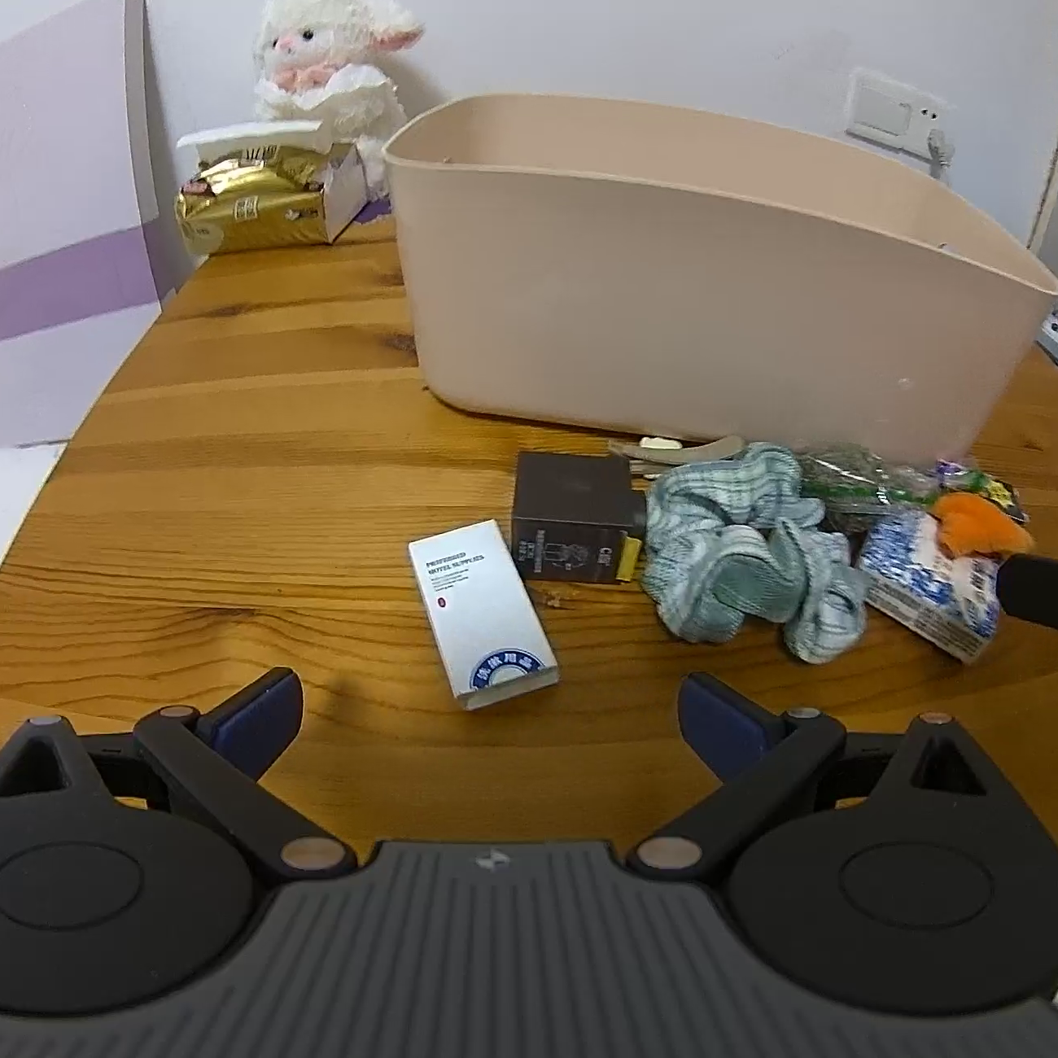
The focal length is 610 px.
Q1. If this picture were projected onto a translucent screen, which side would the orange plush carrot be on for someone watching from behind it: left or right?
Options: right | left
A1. left

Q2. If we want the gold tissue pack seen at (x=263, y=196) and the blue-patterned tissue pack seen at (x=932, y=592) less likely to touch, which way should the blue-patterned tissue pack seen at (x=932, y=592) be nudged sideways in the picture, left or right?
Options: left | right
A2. right

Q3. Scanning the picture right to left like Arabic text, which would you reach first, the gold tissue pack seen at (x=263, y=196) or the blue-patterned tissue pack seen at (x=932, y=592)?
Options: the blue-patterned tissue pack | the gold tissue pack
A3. the blue-patterned tissue pack

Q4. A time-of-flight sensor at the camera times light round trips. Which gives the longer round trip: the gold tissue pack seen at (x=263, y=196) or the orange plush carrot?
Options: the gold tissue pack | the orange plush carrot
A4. the gold tissue pack

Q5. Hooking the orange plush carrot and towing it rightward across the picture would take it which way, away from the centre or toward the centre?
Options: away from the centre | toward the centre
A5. away from the centre

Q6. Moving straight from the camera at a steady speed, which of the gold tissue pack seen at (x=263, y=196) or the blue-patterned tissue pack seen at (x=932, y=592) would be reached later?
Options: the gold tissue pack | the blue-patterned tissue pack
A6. the gold tissue pack

